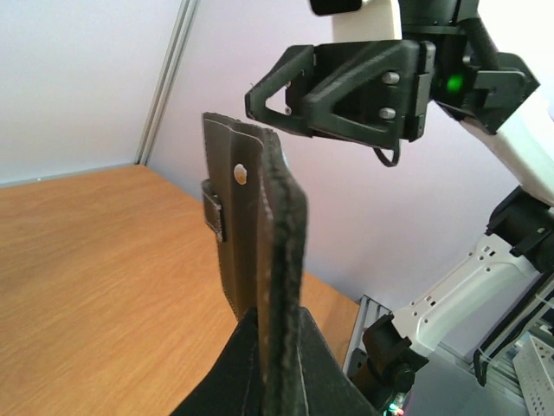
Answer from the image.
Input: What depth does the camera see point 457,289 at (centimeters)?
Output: The camera is separated from point 457,289 by 44.7 cm.
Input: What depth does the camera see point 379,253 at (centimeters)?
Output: The camera is separated from point 379,253 by 80.9 cm.
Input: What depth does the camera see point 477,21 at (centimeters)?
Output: The camera is separated from point 477,21 by 27.0 cm.
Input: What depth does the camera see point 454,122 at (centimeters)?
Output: The camera is separated from point 454,122 by 69.1 cm.
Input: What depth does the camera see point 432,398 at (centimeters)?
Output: The camera is separated from point 432,398 by 63.2 cm.
